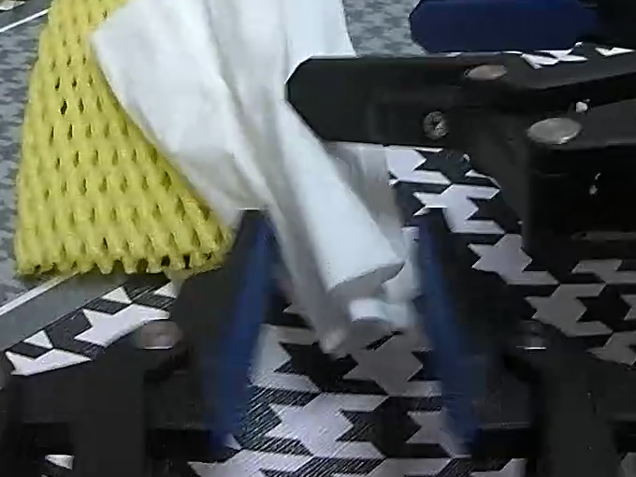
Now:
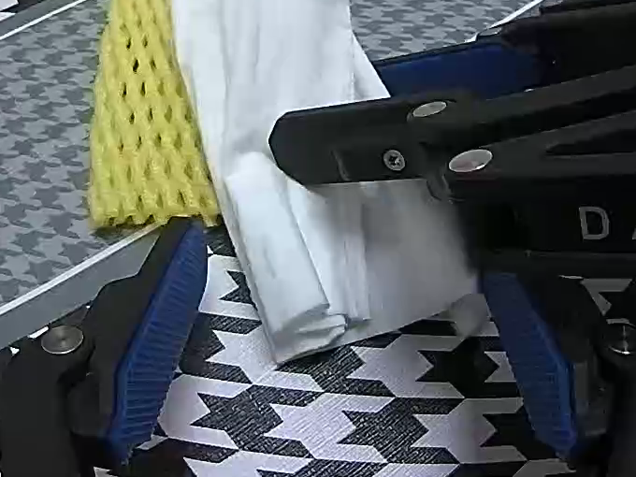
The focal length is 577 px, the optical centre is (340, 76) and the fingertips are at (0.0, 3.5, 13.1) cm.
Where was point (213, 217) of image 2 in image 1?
[136, 263]
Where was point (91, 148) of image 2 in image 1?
[15, 189]
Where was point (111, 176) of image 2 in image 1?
[37, 222]
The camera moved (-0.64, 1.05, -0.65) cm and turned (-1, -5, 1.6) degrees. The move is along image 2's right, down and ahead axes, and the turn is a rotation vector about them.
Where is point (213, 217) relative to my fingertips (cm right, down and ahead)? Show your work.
Same point in image 1: (136, 263)
Lens distortion: too large to triangulate
Estimated depth ≈ 14.7 cm
Right of the camera ≈ -3.4 cm
Down from the camera ≈ 3.7 cm
From the fingertips = (right, down, depth) - fingertips = (-3.4, 3.7, 14.7) - (0.0, 3.5, 13.1) = (-3.4, 0.2, 1.6) cm
Would closing now pinch that exact spot? no
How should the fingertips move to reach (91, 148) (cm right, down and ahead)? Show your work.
Same point in image 1: (15, 189)
Lens distortion: too large to triangulate
Estimated depth ≈ 15.4 cm
Right of the camera ≈ -7.2 cm
Down from the camera ≈ 2.1 cm
From the fingertips = (right, down, depth) - fingertips = (-7.2, 2.1, 15.4) - (0.0, 3.5, 13.1) = (-7.2, -1.4, 2.3) cm
Would closing now pinch that exact spot? no
